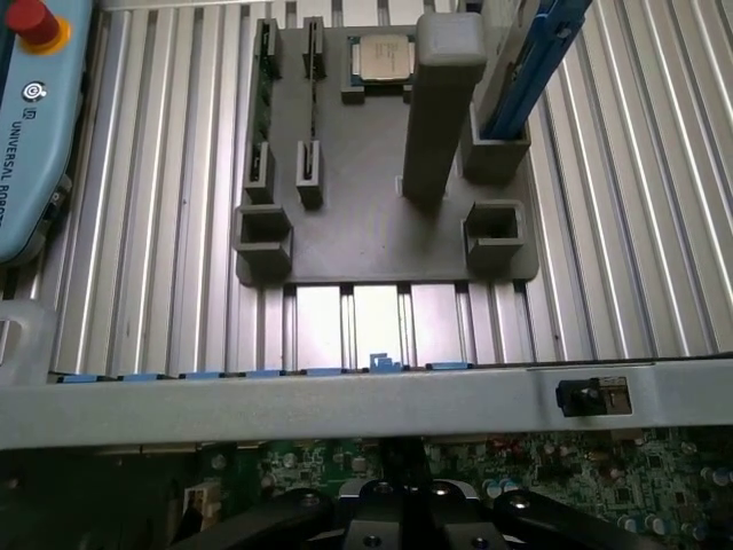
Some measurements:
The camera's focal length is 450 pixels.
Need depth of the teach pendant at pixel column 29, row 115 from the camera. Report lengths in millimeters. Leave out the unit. 314
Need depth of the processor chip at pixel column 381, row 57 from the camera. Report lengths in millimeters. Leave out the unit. 344
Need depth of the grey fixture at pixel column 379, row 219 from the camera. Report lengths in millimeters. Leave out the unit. 321
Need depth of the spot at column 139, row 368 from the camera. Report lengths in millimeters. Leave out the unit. 296
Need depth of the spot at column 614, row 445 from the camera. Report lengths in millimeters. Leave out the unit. 256
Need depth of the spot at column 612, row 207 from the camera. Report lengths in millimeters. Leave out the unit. 329
